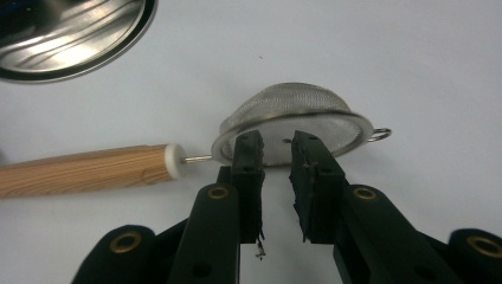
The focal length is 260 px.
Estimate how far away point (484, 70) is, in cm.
17.8
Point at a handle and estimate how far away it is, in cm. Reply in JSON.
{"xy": [140, 165], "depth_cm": 12.6}
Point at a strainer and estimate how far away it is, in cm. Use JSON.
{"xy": [88, 175], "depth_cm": 12.7}
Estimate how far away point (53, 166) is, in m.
0.129
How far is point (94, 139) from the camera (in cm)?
15.6
